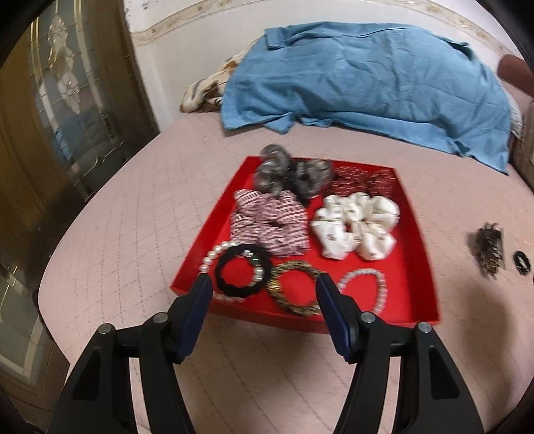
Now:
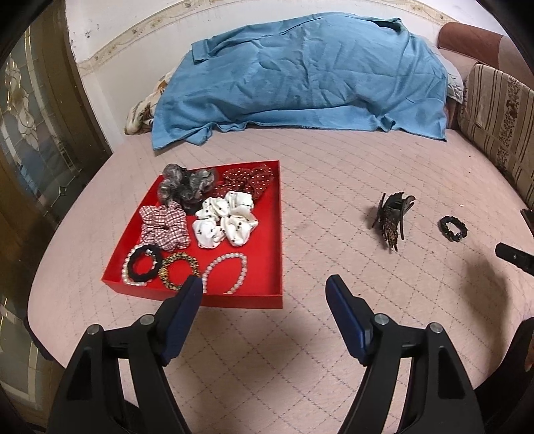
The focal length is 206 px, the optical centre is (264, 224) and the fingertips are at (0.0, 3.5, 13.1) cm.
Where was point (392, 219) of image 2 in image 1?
[493, 248]
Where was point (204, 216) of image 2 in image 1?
[331, 218]
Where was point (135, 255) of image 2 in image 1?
[225, 257]
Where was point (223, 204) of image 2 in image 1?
[355, 207]
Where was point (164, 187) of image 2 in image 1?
[267, 171]
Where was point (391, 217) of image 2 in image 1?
[492, 247]
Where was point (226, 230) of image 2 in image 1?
[364, 240]
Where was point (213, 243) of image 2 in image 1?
[343, 253]
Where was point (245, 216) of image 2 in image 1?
[385, 226]
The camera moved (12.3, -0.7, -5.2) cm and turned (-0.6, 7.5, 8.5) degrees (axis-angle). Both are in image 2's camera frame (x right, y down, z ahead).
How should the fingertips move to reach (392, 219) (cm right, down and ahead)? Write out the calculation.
In image 1: (493, 248)
Lens distortion: too large to triangulate
Depth by eye ≈ 22.8 cm
Right of the camera ≈ 16.4 cm
Down from the camera ≈ -0.7 cm
From the fingertips = (right, down, depth) - fingertips = (16.4, -0.7, 22.8) - (0.0, 3.5, 13.1) = (16.4, -4.2, 9.7) cm
Is that point where the fingertips would close? no
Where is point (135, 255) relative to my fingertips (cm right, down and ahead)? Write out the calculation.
In image 1: (225, 257)
Lens distortion: too large to triangulate
Depth by eye ≈ 24.4 cm
Right of the camera ≈ -18.1 cm
Down from the camera ≈ 4.4 cm
From the fingertips = (right, down, depth) - fingertips = (-18.1, 4.4, 24.4) - (0.0, 3.5, 13.1) = (-18.1, 0.9, 11.3) cm
Is that point where the fingertips would close? no
